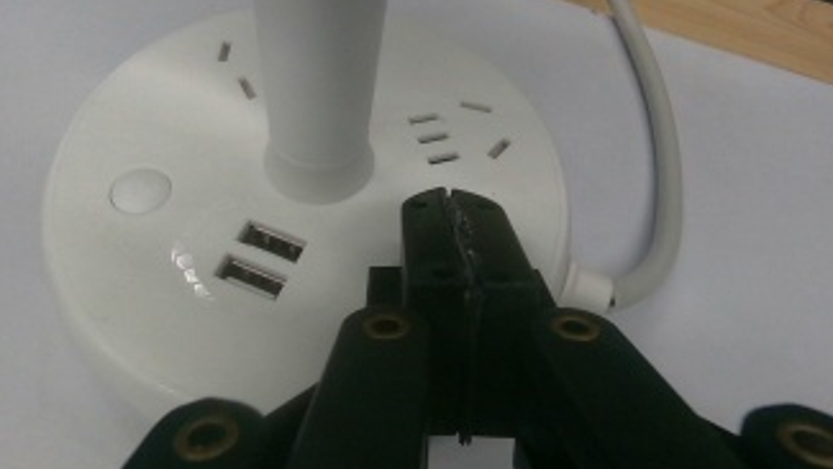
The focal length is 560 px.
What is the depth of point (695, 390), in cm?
13.7
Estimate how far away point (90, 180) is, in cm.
11.7
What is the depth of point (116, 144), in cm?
12.3
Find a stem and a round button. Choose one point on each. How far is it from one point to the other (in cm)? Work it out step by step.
Stem: at (316, 32), depth ≈ 8.5 cm
Round button: at (142, 188), depth ≈ 11.7 cm
Difference in the image plane ≈ 4.7 cm
Depth difference = 11.7 - 8.5 = 3.2 cm
Total distance = √(difference in the image plane² + depth difference²) = √(4.7² + 3.2²) = 5.7 cm
